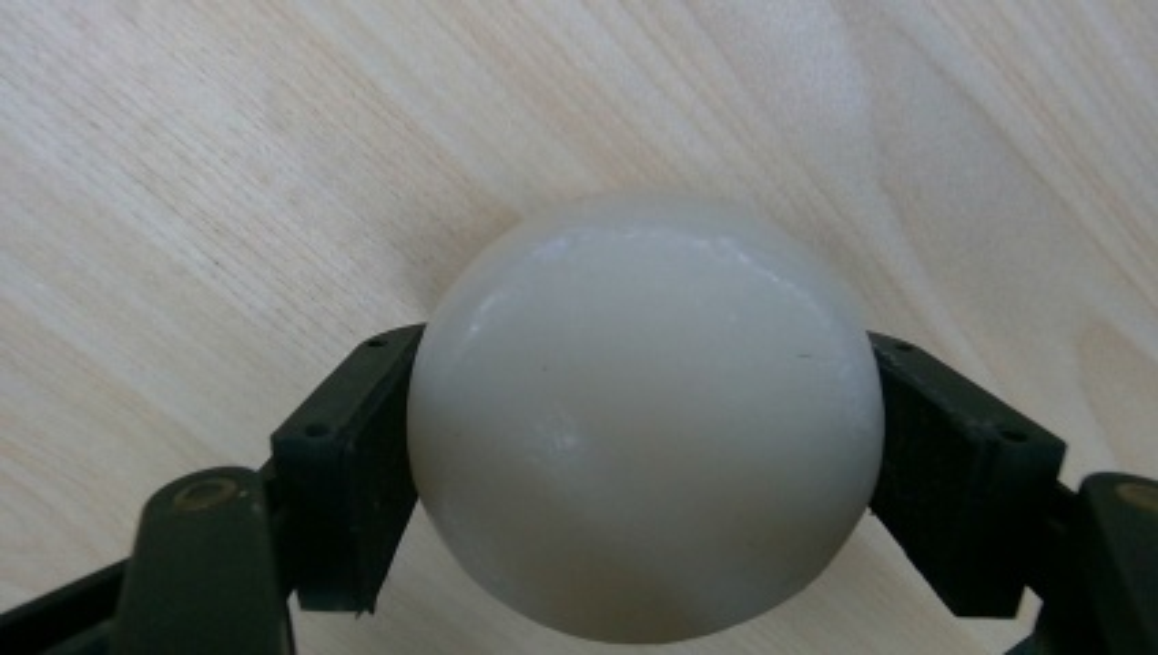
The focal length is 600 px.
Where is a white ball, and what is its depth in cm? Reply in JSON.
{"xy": [648, 416], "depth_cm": 7.4}
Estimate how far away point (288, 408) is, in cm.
12.6
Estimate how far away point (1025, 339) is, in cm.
12.5
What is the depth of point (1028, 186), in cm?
11.5
